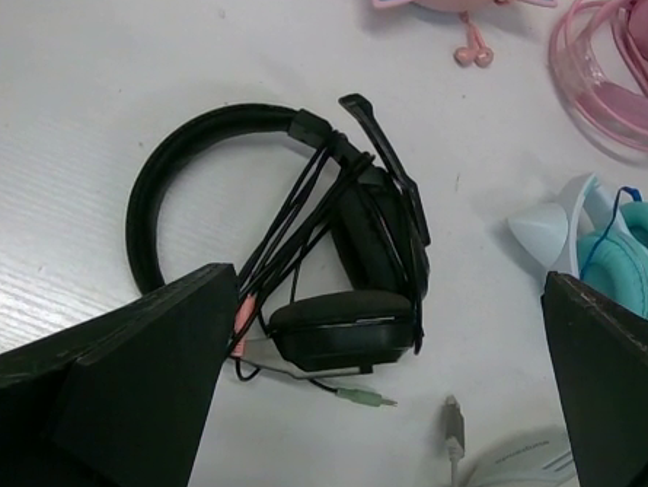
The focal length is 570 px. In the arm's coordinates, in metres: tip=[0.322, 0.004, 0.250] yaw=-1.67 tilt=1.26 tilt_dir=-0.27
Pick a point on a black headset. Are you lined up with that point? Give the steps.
Black headset: pixel (345, 330)
Spot straight below the gripper: (237, 348)
Error right in the image: about 0.053 m
Error up in the image: about 0.011 m
Image right, in the arm's axes = (cos(yaw), sin(yaw)) = (cos(-1.67), sin(-1.67)) = (-0.099, -0.995)
Image up, in the arm's axes = (-sin(yaw), cos(yaw)) = (0.995, -0.099)
Move = error right * image right + error up * image up = 0.053 * (-0.099, -0.995) + 0.011 * (0.995, -0.099) = (0.006, -0.054) m
New position = tip + move = (0.322, 0.004) + (0.006, -0.054) = (0.328, -0.050) m
Length of the move = sqrt(0.006^2 + (-0.054)^2) = 0.054 m
Lined up (within 0.02 m)? 0.054 >= 0.02, so no
